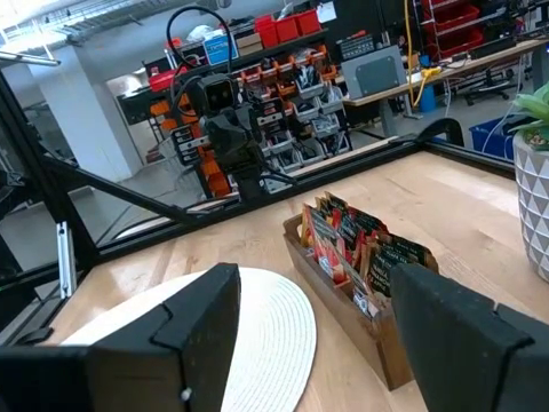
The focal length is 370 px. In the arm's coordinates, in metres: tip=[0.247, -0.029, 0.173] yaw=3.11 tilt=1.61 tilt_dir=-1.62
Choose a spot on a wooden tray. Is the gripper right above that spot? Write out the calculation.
Wooden tray: pixel (373, 333)
Going straight down, the gripper lands: below the image
Gap right in the image ≈ 0.015 m
Gap up in the image ≈ 0.127 m
Image right, in the arm's axes = (cos(yaw), sin(yaw)) = (cos(3.11), sin(3.11)) = (-1.000, 0.032)
Image up, in the arm's axes = (-sin(yaw), cos(yaw)) = (-0.032, -1.000)
Move = gap right × image right + gap up × image up = 0.015 × (-1.000, 0.032) + 0.127 × (-0.032, -1.000) = (-0.019, -0.127) m
New position = tip + move = (0.247, -0.029) + (-0.019, -0.127) = (0.228, -0.156) m
Distance to move = √((-0.019)² + (-0.127)²) = 0.128 m
Lined up (within 0.02 m)? 0.128 ≥ 0.02, so no
